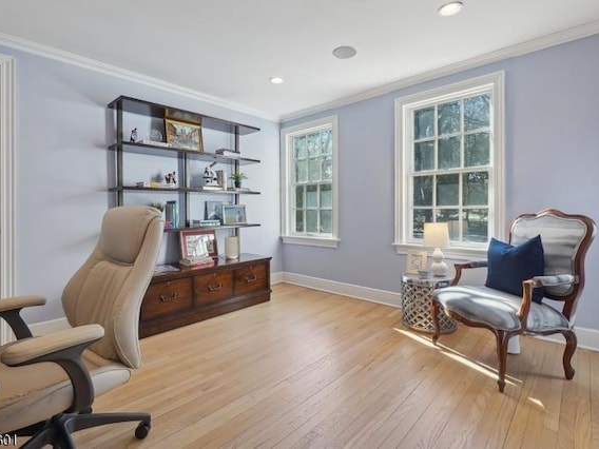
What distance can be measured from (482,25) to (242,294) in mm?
3260

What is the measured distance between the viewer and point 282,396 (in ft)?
6.35

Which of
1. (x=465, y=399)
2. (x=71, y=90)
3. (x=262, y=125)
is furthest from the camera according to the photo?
(x=262, y=125)

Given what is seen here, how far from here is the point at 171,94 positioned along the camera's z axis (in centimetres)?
359

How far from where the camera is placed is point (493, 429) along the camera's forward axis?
64.6 inches

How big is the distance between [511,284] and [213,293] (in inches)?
103

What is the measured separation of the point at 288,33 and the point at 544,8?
1797 mm

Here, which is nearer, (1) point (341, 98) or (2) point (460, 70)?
(2) point (460, 70)

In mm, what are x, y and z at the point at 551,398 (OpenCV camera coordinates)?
(1442, 1001, 1888)

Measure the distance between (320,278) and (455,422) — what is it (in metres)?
2.74

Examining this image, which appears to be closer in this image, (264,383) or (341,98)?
(264,383)

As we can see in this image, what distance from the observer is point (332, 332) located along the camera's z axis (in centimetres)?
291

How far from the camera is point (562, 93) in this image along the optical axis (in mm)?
2609

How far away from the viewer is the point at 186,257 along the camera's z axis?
353cm

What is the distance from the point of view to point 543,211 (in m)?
2.49

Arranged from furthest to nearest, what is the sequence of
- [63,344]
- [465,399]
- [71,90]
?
[71,90], [465,399], [63,344]

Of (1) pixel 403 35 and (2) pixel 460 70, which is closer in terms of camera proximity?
(1) pixel 403 35

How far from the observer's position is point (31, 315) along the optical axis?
108 inches

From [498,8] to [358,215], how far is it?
2286 mm

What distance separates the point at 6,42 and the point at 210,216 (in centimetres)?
226

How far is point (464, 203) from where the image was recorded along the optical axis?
10.6ft

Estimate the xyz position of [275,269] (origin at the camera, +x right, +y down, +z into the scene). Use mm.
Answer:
(-349, 655, 4792)

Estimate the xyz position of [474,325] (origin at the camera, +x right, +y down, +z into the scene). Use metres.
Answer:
(1.15, 0.66, 2.17)
